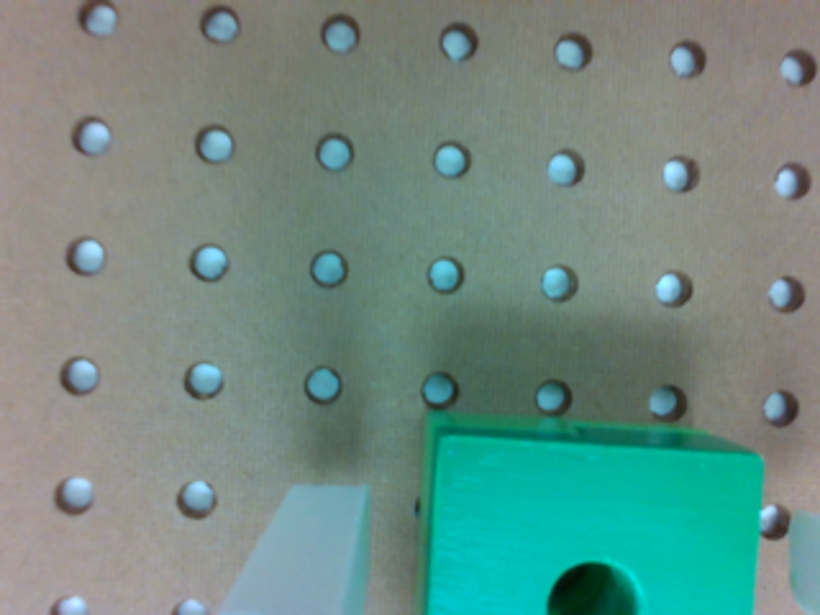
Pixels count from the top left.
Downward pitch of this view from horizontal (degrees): 87
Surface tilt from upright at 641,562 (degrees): 88
